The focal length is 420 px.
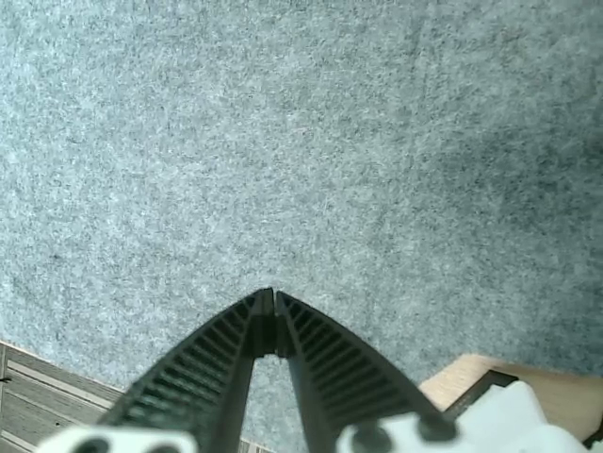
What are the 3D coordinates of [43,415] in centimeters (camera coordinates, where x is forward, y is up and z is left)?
(119.9, -53.0, 72.2)

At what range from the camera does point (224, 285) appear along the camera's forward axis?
10.12 inches

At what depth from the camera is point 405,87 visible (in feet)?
0.706

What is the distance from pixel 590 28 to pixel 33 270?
0.361 m

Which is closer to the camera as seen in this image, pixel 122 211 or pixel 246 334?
pixel 246 334

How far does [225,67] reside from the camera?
247 mm

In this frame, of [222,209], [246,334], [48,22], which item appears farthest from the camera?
[48,22]

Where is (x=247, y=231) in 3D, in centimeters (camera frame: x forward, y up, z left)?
(25.0, -0.2, 3.1)

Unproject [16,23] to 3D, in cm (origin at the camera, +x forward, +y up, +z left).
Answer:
(29.6, 14.3, 19.8)

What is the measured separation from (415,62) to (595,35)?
0.078m

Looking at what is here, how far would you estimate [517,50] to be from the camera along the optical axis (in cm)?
19.8

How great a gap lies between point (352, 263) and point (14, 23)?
0.289 meters

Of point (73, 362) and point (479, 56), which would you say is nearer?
point (479, 56)

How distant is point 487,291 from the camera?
8.17 inches

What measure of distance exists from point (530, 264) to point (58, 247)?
0.292 meters

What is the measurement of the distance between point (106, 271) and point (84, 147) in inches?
3.28

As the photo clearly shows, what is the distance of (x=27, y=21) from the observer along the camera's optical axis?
0.293 m

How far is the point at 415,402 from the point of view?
82 millimetres

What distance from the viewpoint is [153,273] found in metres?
0.274

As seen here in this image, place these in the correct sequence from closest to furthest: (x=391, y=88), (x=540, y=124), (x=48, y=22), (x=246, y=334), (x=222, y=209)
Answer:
(x=246, y=334) < (x=540, y=124) < (x=391, y=88) < (x=222, y=209) < (x=48, y=22)

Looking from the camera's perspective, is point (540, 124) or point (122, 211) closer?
point (540, 124)

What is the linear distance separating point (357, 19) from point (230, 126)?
3.54 inches

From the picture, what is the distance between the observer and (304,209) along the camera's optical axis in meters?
0.237
